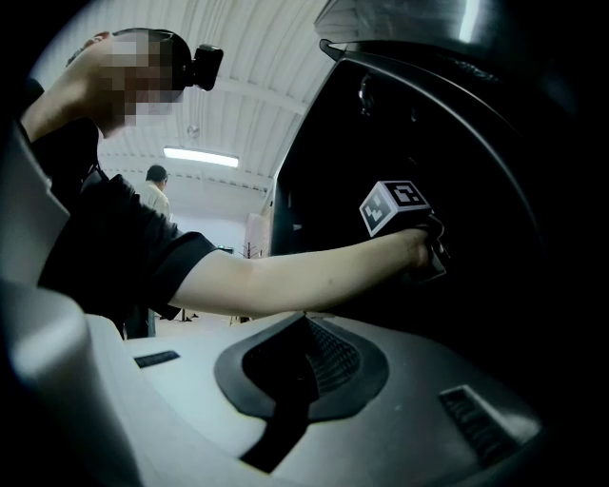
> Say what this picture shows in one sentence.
A person in a dark short-sleeved top with a device strapped to their head reaches an arm into a dark space, next to a cube with black-and-white markers.
> Tell me how far into the scene pixel (197, 192) sits, measured from the camera.
8.4 ft
> The long light at (201, 155) is how far from the camera?
5.1 ft
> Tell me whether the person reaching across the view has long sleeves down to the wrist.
No, the sleeves are short.
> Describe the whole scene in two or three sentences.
A wide-angle view looks up past a pale gripper body with a dark opening in it, towards a person in dark clothing whose face is blurred out and who wears a head-mounted device. The person's arm stretches across to the right into a dark area, where a cube with black-and-white square markers is near their hand. Behind them, another person with dark hair and a light top stands in a bright room with a white ridged ceiling.
